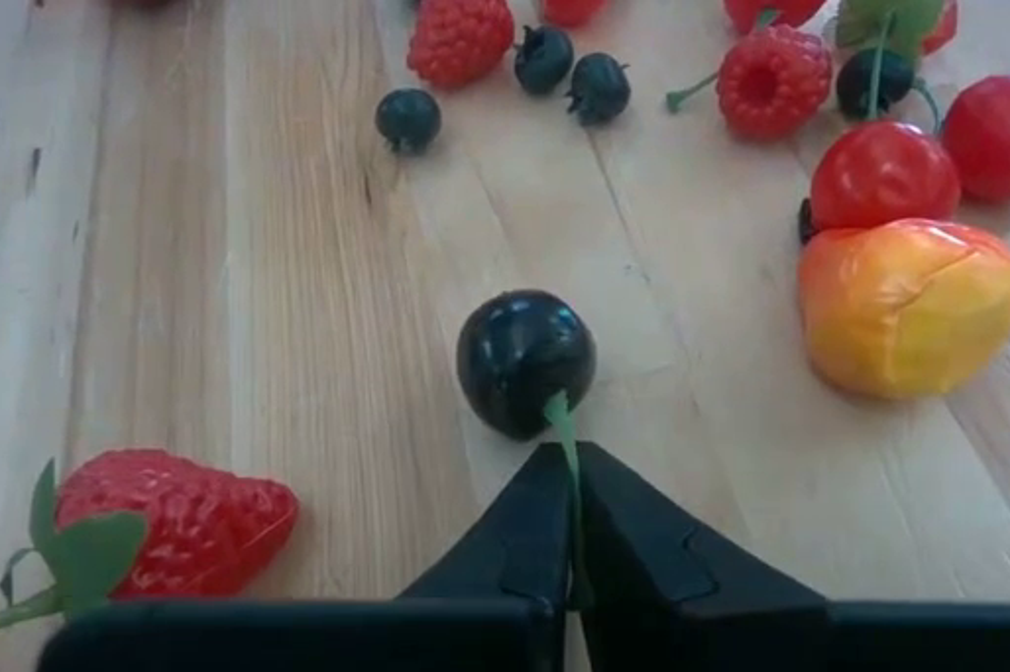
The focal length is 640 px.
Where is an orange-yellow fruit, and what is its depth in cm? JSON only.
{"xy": [906, 301], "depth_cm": 9.6}
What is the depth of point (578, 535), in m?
0.090
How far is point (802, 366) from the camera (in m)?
0.119
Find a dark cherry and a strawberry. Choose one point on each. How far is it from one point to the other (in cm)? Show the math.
Dark cherry: pixel (527, 362), depth ≈ 10.4 cm
Strawberry: pixel (179, 521), depth ≈ 8.9 cm
Gap in the image plane ≈ 5.4 cm
Depth gap = 10.4 - 8.9 = 1.5 cm
Straight-line distance = √(gap in the image plane² + depth gap²) = √(5.4² + 1.5²) = 5.6 cm
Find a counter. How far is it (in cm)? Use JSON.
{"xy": [238, 295], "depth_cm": 13.6}
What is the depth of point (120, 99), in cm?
17.1
